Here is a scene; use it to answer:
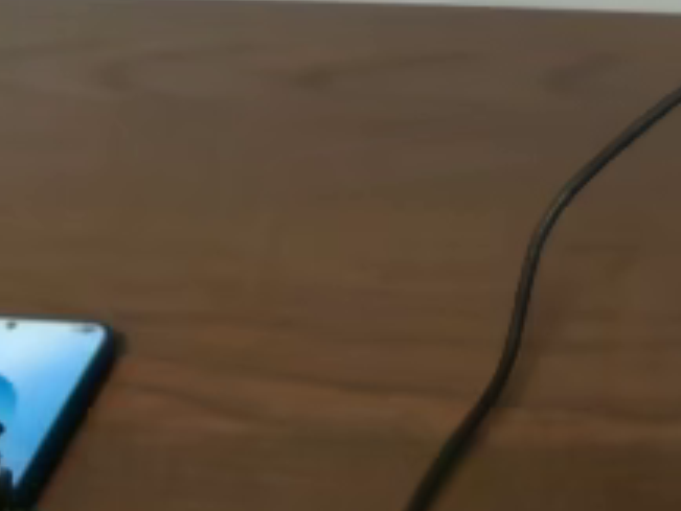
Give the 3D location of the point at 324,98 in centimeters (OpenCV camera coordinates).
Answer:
(-0.6, -7.9, 51.4)

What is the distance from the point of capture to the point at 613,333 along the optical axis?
358 millimetres

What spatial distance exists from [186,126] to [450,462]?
244 mm

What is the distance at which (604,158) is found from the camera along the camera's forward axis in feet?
1.414

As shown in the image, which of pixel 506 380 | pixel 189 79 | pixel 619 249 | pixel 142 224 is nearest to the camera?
pixel 506 380

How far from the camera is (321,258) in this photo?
1.335 feet

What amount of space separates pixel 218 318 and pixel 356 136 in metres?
0.137

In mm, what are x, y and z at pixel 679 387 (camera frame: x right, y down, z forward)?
(114, 45, 335)

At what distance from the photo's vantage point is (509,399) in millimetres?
337

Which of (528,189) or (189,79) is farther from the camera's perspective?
(189,79)

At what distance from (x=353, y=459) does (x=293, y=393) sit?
36mm

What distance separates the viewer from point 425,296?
0.384 m

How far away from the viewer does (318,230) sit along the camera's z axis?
0.423m

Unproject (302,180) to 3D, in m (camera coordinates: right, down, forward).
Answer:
(-0.015, -0.034, 0.453)

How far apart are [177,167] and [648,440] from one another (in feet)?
0.811

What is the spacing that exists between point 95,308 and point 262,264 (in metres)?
0.063

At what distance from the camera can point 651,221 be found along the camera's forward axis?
411 millimetres

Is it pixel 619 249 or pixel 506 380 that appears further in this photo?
pixel 619 249

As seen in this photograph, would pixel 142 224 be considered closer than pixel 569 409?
No

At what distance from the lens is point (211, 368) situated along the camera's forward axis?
36.2cm

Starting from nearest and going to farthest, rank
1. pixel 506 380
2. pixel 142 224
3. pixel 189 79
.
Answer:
pixel 506 380
pixel 142 224
pixel 189 79

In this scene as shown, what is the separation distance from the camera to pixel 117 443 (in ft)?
1.107

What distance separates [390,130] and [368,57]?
0.263 feet
